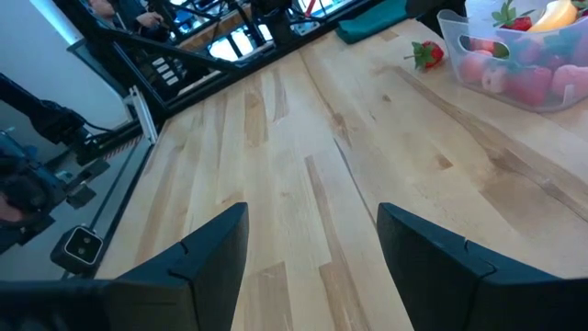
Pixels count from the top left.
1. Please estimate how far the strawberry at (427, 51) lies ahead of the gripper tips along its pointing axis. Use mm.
324 mm.
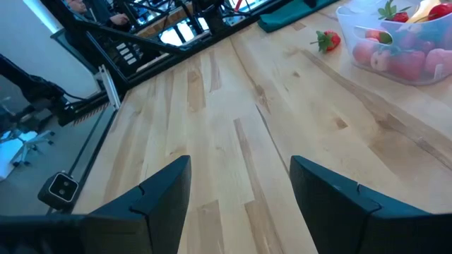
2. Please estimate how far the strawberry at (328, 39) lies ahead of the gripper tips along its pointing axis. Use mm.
323 mm.
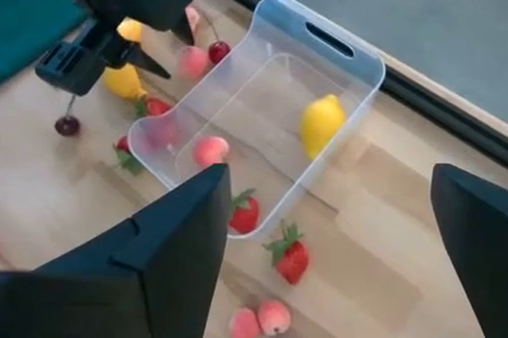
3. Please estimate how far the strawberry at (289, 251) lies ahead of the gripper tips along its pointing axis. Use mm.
185 mm.
